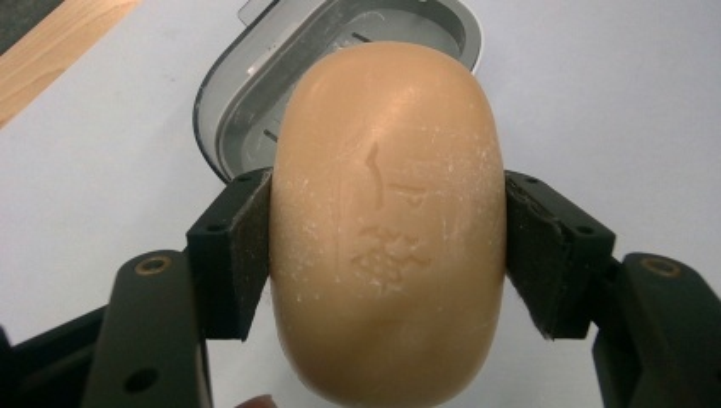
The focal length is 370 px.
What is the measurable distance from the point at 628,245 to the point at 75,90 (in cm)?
31.8

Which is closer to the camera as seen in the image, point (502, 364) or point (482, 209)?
point (482, 209)

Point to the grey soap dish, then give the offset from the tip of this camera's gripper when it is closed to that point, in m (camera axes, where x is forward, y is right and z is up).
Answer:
(255, 80), offset (0.050, -0.050, 0.048)

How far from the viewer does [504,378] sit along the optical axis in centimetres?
17.8

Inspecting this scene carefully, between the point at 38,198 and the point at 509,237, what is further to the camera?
the point at 38,198

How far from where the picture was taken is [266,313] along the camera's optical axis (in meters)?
0.189

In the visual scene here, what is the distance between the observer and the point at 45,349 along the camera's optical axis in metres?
0.065

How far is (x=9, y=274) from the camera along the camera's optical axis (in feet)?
0.642

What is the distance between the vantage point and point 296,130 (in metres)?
0.090

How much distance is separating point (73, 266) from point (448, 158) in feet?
0.690

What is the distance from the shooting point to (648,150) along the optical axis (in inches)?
7.68

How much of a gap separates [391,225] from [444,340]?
0.029 meters

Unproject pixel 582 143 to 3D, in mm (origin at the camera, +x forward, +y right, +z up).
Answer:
(197, 119, 33)

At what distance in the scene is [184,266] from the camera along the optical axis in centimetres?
7.3

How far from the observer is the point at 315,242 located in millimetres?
81

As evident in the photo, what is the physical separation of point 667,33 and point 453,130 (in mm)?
210

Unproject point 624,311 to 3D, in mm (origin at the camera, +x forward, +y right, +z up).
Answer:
(66, 47, -19)

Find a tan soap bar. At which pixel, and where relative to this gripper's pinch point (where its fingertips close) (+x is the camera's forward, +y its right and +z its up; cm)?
[386, 230], offset (-2.9, 0.1, -1.0)

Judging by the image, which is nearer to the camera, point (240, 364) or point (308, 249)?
point (308, 249)
